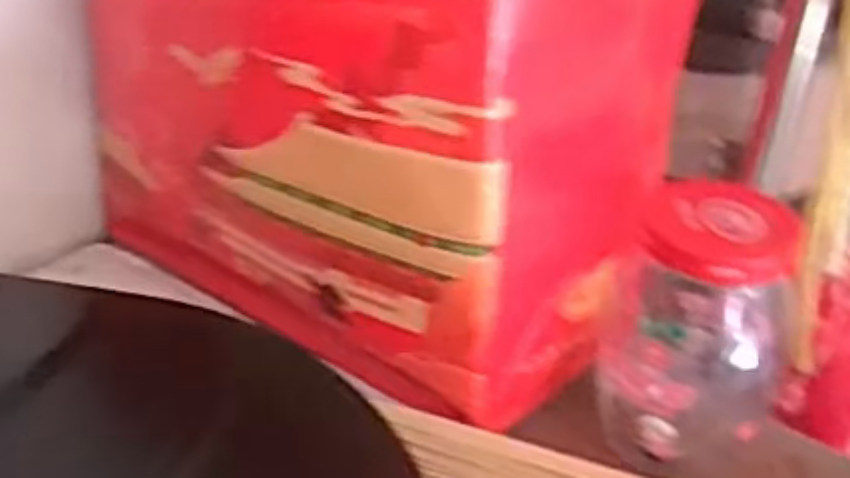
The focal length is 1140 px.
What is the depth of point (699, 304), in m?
0.60
